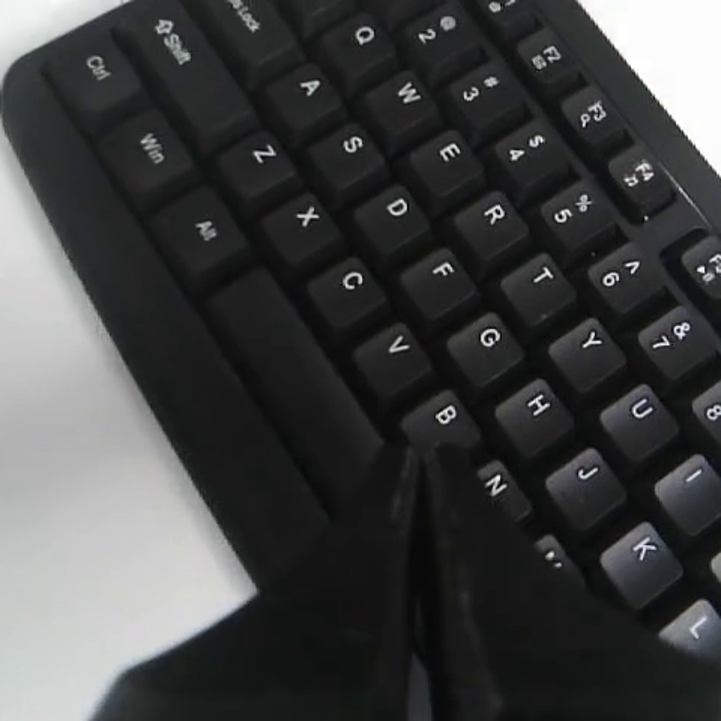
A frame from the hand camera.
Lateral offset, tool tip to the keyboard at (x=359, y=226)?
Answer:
Left: 1.3 cm.
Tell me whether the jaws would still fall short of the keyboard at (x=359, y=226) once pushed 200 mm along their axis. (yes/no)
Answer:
No.
